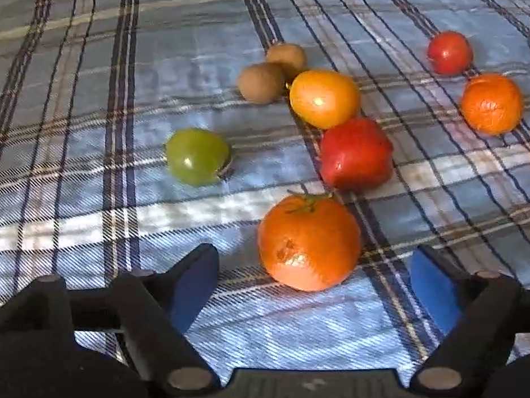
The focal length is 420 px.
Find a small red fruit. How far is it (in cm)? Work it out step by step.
Position in the image: (356, 149)
Endpoints: (356, 118), (356, 190)
Size in the image = 190 - 118 = 72 px
Physical size ~ 3.3 cm
Depth = focal length * physical size / size in the image = 420 * 3.3 / 72 = 19.2 cm
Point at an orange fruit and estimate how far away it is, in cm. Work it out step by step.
Position in the image: (309, 239)
Endpoints: (257, 242), (361, 242)
Size in the image = 361 - 257 = 104 px
Physical size ~ 3.9 cm
Depth = focal length * physical size / size in the image = 420 * 3.9 / 104 = 15.8 cm
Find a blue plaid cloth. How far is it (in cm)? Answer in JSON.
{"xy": [63, 73], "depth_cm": 25.3}
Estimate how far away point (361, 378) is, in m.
0.06
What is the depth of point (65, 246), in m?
0.16
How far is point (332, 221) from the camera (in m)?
0.15
